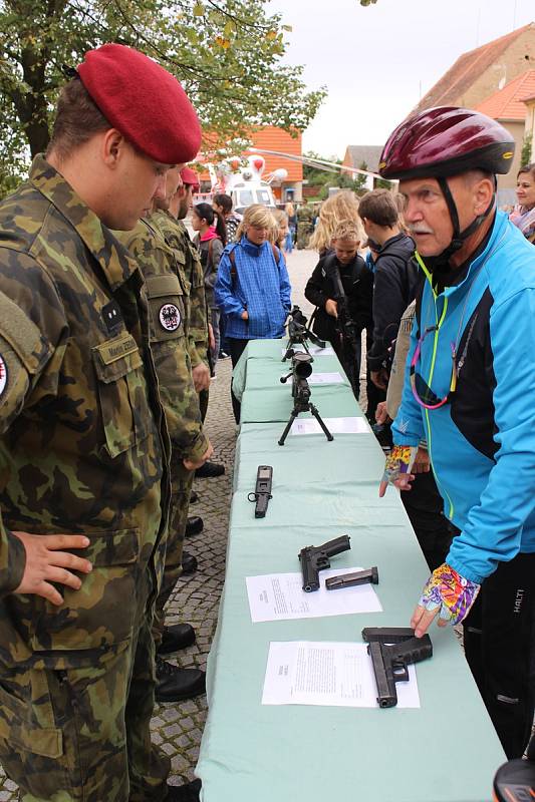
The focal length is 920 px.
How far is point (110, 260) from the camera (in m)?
1.55
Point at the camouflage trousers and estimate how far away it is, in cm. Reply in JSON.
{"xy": [173, 540], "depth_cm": 255.0}
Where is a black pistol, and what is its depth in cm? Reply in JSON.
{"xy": [393, 658], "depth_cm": 168.1}
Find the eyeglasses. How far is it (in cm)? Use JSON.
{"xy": [421, 382], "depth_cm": 194.4}
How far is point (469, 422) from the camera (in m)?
1.80
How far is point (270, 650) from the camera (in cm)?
176.1
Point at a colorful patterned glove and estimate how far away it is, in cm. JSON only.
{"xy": [449, 593], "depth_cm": 164.9}
